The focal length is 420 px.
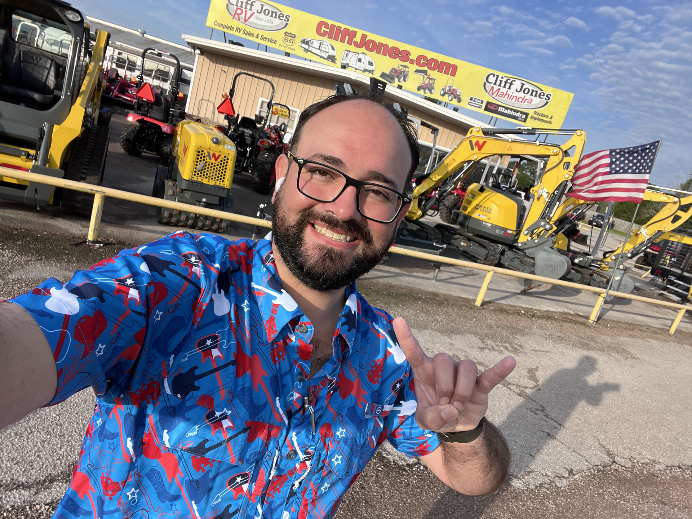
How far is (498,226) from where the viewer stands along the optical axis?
10148 mm

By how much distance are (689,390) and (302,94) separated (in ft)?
55.8

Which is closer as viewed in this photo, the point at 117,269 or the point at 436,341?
the point at 117,269

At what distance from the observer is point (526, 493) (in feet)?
10.0

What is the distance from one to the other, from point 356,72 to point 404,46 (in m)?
5.00

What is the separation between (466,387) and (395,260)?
735cm

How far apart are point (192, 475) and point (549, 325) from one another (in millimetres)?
7008

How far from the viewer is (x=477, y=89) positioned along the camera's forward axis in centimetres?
2219

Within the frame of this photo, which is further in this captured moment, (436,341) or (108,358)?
(436,341)

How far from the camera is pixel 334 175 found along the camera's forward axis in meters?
1.46

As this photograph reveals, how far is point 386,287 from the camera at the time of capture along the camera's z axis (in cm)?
652

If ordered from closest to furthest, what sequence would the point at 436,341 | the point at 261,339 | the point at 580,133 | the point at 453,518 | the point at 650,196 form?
the point at 261,339 → the point at 453,518 → the point at 436,341 → the point at 580,133 → the point at 650,196

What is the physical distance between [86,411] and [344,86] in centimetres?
297

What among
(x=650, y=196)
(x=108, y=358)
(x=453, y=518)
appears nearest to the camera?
(x=108, y=358)

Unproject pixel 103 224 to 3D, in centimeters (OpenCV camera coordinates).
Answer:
(-342, -50, 593)

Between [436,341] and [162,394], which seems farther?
[436,341]

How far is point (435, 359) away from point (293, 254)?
55 cm

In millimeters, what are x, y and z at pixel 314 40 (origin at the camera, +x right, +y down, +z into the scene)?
(-1592, -10947, 20984)

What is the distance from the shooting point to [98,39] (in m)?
6.82

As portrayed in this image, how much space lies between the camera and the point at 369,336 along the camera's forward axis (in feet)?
4.99

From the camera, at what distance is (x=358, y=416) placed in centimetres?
137

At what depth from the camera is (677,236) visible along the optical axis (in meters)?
12.4

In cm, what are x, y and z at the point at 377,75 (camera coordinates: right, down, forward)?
(162, -955, 2183)
